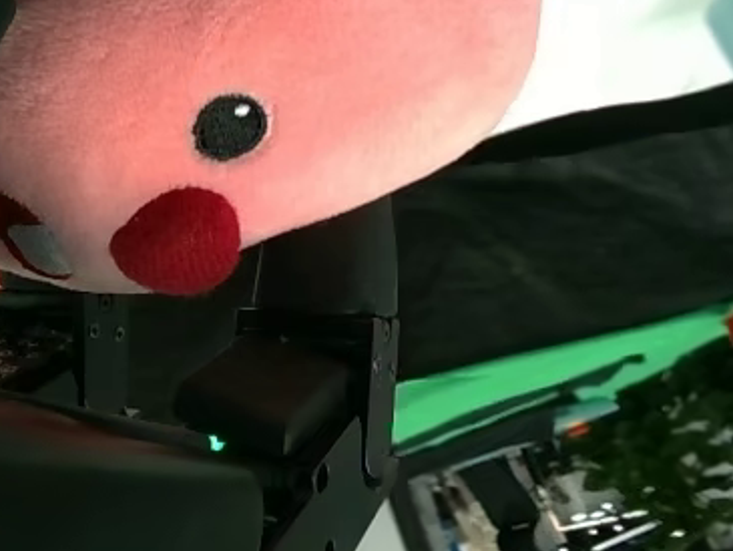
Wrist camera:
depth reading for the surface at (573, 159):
89.2 centimeters
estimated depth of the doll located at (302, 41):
8.7 centimeters
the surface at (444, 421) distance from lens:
100.4 centimeters
